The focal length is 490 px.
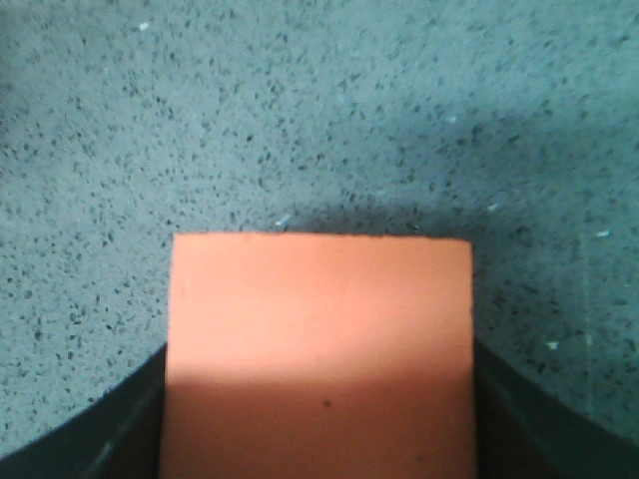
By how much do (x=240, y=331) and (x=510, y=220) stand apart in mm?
103

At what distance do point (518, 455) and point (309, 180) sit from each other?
0.12 meters

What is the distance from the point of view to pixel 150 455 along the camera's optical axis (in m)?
0.07

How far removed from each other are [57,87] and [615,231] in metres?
0.20

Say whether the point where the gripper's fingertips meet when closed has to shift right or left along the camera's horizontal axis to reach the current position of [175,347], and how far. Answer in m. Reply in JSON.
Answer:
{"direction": "left", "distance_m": 0.028}

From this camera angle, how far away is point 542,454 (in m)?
0.07

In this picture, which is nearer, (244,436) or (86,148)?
(244,436)

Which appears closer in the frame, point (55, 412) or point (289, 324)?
point (289, 324)

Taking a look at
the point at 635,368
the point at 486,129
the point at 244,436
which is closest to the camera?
the point at 244,436

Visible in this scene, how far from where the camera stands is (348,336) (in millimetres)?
89

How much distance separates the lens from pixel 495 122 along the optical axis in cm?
16.3

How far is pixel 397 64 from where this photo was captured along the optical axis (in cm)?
17.2

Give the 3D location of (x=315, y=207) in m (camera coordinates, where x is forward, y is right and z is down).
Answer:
(0.166, 0.000, -0.007)

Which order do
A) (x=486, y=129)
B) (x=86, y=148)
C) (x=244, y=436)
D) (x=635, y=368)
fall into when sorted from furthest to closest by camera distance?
(x=86, y=148) → (x=486, y=129) → (x=635, y=368) → (x=244, y=436)

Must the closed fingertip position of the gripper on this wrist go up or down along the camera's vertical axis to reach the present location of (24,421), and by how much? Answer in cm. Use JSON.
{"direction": "down", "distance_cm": 3.3}

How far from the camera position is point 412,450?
8.0 cm

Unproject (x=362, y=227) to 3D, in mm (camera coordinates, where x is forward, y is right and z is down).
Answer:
(162, 15, 0)

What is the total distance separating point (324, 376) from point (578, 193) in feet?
0.37

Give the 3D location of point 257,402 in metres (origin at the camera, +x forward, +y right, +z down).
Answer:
(0.086, -0.010, 0.031)

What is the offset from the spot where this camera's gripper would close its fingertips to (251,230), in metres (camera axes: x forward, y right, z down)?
(0.051, -0.025, -0.031)

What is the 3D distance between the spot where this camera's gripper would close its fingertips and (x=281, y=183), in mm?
73

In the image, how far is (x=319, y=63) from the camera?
17.7 cm

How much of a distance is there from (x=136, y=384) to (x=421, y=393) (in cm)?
4.8

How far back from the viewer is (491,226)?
15.7cm

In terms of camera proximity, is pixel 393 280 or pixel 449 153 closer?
pixel 393 280

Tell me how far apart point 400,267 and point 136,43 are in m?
0.15

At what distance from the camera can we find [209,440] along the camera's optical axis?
0.07 metres
